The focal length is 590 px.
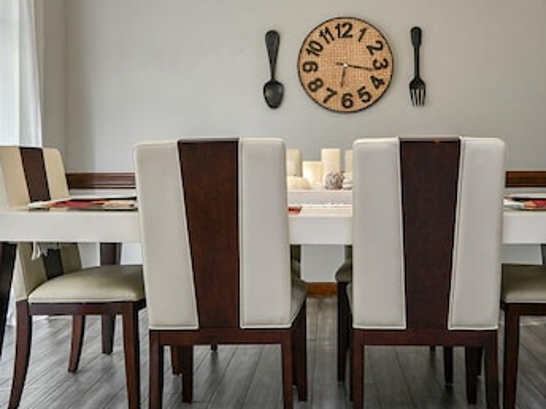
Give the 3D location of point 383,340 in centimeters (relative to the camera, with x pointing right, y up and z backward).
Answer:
(32, -39, -169)

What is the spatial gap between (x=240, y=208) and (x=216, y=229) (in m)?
0.09

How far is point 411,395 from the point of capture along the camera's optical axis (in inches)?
88.6

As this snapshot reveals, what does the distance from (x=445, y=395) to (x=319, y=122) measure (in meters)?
2.25

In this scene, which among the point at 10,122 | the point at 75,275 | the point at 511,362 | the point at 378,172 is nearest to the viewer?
the point at 378,172

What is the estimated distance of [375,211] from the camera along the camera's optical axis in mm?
1602

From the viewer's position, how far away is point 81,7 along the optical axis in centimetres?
418

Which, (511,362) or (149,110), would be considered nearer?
(511,362)

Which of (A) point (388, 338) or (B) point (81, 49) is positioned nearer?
(A) point (388, 338)

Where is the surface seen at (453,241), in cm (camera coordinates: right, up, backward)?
(50, -10, -160)

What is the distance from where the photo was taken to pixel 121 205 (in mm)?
1983

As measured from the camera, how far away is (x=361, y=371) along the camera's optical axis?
1.69 metres

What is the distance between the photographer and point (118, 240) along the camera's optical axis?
1.78m

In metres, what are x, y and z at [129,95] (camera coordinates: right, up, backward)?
(-0.98, 0.76, -4.18)

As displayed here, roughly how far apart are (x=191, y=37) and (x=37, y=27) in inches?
37.8

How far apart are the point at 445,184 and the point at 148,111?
2.98 metres

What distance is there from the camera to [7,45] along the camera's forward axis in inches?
141

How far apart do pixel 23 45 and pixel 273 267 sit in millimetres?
2729

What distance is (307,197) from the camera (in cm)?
293

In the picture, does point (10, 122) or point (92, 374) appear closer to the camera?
point (92, 374)

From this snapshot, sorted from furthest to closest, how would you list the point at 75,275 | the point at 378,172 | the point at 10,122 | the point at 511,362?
the point at 10,122 → the point at 75,275 → the point at 511,362 → the point at 378,172

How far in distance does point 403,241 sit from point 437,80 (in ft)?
8.66

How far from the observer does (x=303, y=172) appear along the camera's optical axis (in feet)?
11.0
